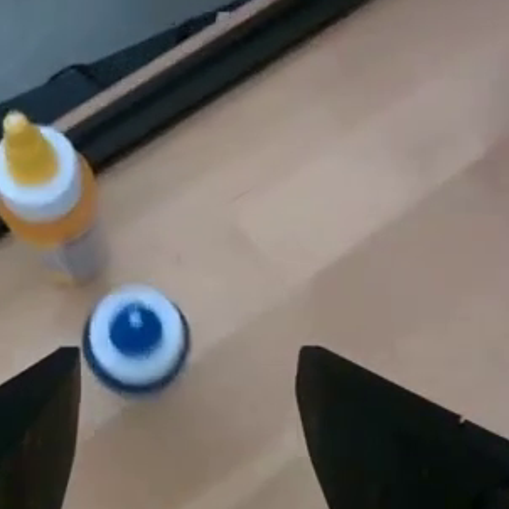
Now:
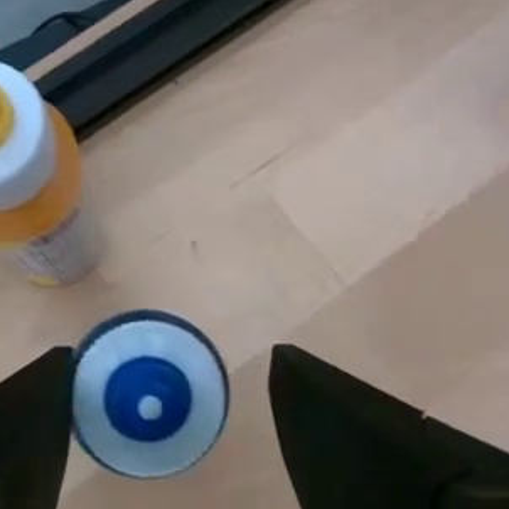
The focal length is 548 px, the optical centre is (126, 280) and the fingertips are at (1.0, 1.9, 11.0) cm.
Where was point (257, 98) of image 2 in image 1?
[229, 147]
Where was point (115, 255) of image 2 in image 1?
[117, 263]
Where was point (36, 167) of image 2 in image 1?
[69, 194]
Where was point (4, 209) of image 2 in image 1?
[47, 221]
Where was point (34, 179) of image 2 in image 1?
[68, 202]
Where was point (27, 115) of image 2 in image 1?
[66, 161]
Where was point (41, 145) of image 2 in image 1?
[73, 180]
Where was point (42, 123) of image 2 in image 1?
[74, 166]
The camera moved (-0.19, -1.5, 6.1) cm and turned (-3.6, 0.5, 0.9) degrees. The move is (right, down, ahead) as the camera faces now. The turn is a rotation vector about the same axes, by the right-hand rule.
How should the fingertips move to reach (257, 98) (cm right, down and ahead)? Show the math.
Match in image 1: (229, 147)
Lens distortion: small
Corrected for the turn = (229, 147) rotated by (3.6, -0.5, -0.9) degrees = (223, 109)
Disparity in x = 223 − 257 = -34 px
Pixels from centre = 223 − 126 = 97 px
Depth = (focal length × move right − pixels from centre × move ahead) ÷ disparity = (548 × (-0.19) − 97 × 6.1) ÷ (-34) = (-104.12 − 591.7) ÷ (-34) = -695.82 ÷ (-34) = 20.5 cm
Right of the camera = (x − centre x) × depth ÷ focal length = (257 − 126) × 20.5 ÷ 548 = 4.9 cm
Down from the camera = (y − centre y) × depth ÷ focal length = (98 − 280) × 20.5 ÷ 548 = -6.8 cm
From the fingertips = (right, down, depth) − fingertips = (4.9, -6.8, 20.5) − (1.0, 1.9, 11.0) = (3.9, -8.7, 9.5) cm
Between the fingers? no
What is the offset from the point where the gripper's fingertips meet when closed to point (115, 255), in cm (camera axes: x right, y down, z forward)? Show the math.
Match in image 1: (117, 263)
Lens distortion: small
Corrected for the turn = (117, 263) rotated by (3.6, -0.5, -0.9) degrees = (112, 229)
Disparity in y = 229 − 255 = -26 px
Pixels from centre = 229 − 280 = -51 px
Depth = (focal length × move down − pixels from centre × move ahead) ÷ disparity = (548 × (-1.5) − (-51) × 6.1) ÷ (-26) = (-822 − (-311.1)) ÷ (-26) = -510.9 ÷ (-26) = 19.6 cm
Right of the camera = (x − centre x) × depth ÷ focal length = (115 − 126) × 19.6 ÷ 548 = -0.4 cm
Down from the camera = (y − centre y) × depth ÷ focal length = (255 − 280) × 19.6 ÷ 548 = -0.9 cm
From the fingertips = (right, down, depth) − fingertips = (-0.4, -0.9, 19.6) − (1.0, 1.9, 11.0) = (-1.4, -2.8, 8.6) cm
Between the fingers? no
